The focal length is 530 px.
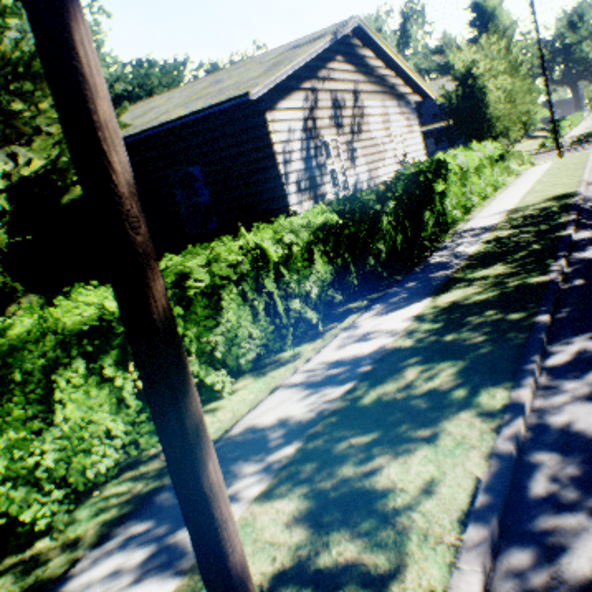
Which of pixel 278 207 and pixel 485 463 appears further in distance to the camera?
pixel 278 207

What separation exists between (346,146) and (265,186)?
3591 mm

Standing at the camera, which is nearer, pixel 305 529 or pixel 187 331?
pixel 305 529

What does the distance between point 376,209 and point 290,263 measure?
3212 millimetres

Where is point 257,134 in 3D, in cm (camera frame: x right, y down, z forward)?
(-83, -356, 1132)

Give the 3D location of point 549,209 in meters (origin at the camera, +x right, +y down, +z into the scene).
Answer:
(7.40, -2.57, 14.73)

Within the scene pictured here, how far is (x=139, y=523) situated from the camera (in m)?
5.09

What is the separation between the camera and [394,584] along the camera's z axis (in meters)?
3.53

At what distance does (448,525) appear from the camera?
12.7 ft

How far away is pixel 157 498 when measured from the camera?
542 cm

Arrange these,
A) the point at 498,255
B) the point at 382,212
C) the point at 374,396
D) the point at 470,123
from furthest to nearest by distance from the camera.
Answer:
the point at 470,123, the point at 382,212, the point at 498,255, the point at 374,396

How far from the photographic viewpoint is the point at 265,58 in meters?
14.3

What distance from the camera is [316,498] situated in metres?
4.65

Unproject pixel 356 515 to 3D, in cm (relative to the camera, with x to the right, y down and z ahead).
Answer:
(49, 167, 429)

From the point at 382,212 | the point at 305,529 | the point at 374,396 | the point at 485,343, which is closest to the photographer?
the point at 305,529

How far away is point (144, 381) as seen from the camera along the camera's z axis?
2.20 meters

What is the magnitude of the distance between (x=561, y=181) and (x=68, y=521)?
802 inches

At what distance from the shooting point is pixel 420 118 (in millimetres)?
58315

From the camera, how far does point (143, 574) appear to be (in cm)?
439

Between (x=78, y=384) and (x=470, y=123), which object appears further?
(x=470, y=123)

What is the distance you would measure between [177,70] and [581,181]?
29265 mm

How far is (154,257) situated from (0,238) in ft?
27.6

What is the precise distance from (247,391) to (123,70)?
37144 mm
